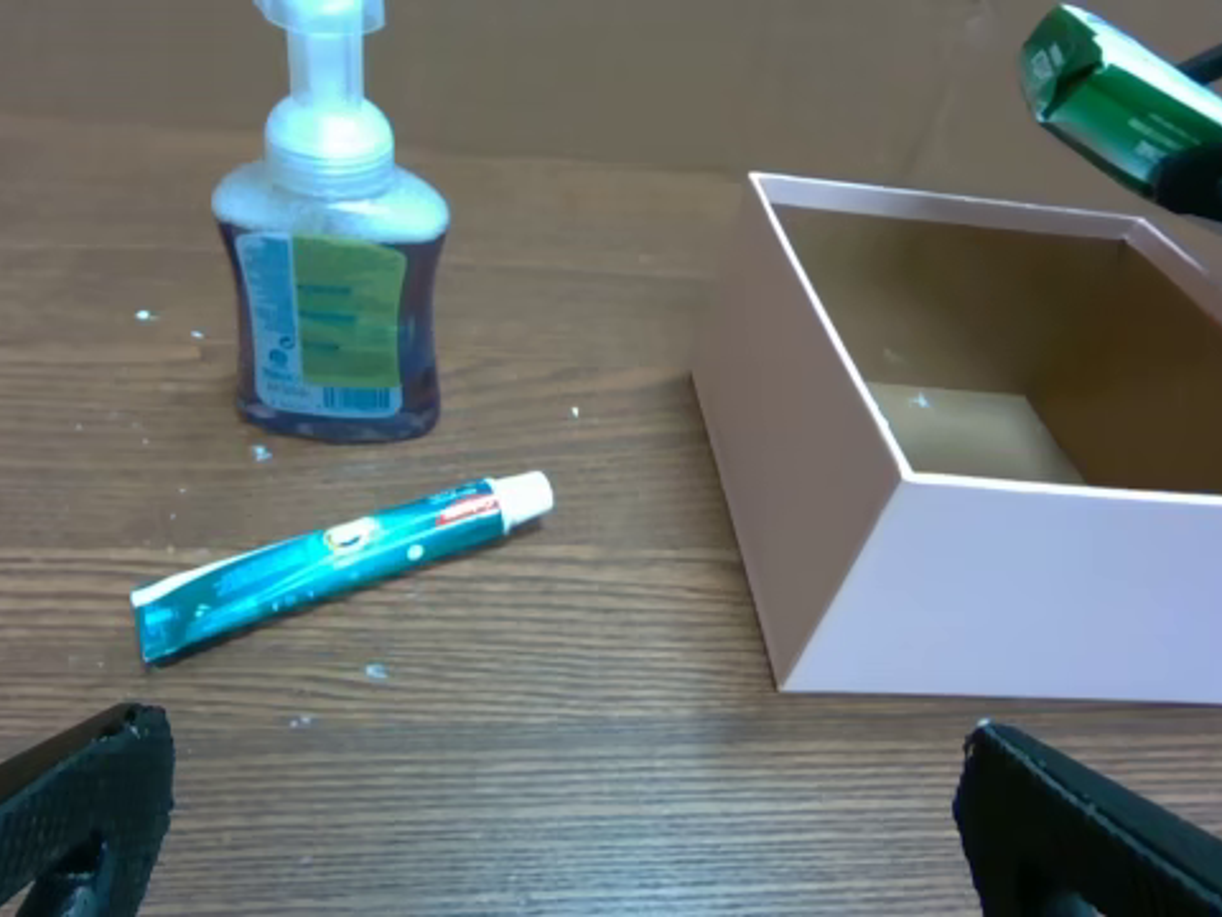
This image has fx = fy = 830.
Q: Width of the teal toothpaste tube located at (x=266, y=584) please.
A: My estimate is 0.8 inches.
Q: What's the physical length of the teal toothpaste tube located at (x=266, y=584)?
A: Approximately 5.7 inches.
